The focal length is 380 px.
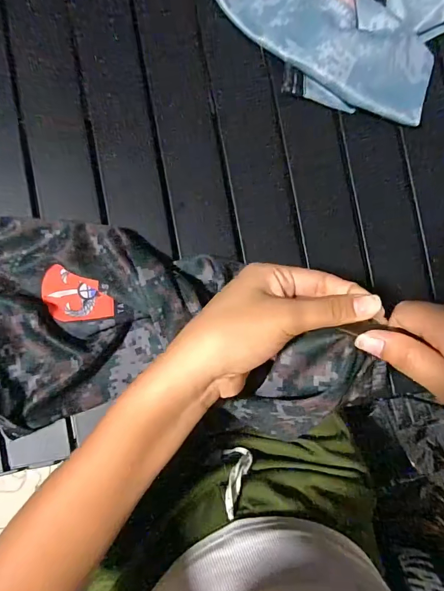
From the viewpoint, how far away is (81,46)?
36.0 centimetres

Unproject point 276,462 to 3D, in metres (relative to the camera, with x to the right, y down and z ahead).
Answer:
(0.059, 0.184, 0.400)

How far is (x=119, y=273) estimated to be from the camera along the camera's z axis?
1.049 ft

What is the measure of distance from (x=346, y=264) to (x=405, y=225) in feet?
0.238

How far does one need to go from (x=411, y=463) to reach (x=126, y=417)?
0.621 meters

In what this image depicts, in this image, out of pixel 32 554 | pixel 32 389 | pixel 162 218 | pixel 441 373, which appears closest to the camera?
pixel 441 373

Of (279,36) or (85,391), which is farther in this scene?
(279,36)

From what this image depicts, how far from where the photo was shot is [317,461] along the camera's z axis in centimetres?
41.0

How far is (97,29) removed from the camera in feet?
1.191

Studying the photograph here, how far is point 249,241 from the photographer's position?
354 millimetres

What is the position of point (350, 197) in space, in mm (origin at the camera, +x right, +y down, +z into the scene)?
(123, -93, 374)

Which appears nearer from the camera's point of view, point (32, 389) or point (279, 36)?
point (32, 389)

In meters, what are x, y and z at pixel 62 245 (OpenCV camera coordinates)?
(-0.137, -0.042, 0.321)

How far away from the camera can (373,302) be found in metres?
0.218

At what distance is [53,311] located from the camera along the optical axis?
324 millimetres

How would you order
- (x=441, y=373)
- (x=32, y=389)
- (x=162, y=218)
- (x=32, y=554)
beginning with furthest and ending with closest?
(x=162, y=218) > (x=32, y=389) > (x=32, y=554) > (x=441, y=373)

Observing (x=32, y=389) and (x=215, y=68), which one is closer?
(x=32, y=389)

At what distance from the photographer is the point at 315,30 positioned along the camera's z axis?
0.356m

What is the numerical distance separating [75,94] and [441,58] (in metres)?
0.354

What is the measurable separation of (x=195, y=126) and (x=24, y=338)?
247 mm

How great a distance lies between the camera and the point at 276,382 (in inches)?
9.30

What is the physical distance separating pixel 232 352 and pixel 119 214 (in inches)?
7.96

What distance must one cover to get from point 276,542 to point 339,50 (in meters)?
0.433
